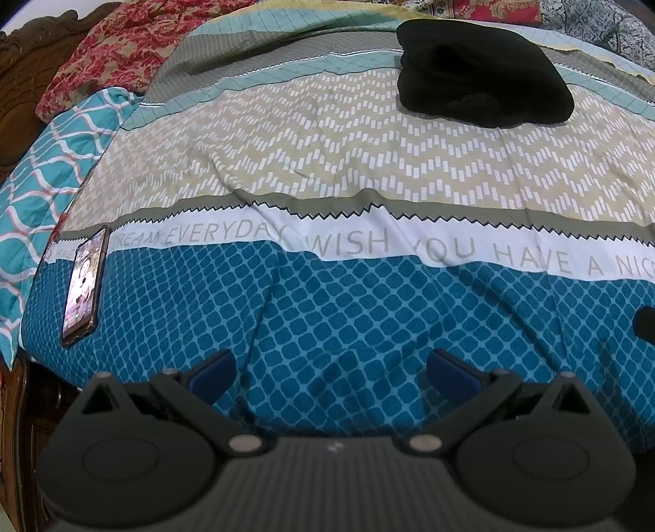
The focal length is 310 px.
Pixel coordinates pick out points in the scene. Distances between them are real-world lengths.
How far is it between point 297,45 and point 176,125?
0.928 feet

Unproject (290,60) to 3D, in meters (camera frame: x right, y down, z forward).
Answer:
(-0.077, -0.384, 0.428)

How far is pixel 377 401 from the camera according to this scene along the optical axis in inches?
6.01

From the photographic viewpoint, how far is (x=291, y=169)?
0.850 feet

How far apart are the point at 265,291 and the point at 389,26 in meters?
0.541

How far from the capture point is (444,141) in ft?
0.826

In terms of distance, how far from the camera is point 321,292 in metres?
0.195

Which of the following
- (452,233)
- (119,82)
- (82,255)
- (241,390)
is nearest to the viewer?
(241,390)

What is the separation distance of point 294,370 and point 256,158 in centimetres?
20.9

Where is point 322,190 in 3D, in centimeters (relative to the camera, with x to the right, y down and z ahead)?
(-1.0, -7.3, 24.2)

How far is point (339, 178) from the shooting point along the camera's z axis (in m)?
0.244

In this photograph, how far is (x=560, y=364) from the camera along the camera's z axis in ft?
0.443

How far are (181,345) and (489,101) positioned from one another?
13.70 inches

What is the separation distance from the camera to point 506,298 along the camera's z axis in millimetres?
160

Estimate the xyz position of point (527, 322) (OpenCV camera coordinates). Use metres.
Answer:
(0.112, 0.025, 0.150)

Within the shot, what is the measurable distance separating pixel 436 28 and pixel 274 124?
0.773 ft

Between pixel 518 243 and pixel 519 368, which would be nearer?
pixel 519 368

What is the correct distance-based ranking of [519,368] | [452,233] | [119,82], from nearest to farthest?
1. [519,368]
2. [452,233]
3. [119,82]

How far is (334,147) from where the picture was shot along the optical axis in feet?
0.876

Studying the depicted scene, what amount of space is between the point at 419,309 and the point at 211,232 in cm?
17.7

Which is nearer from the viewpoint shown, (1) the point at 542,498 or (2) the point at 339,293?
(1) the point at 542,498

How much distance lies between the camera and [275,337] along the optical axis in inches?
7.20

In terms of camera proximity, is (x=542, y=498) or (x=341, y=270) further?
(x=341, y=270)
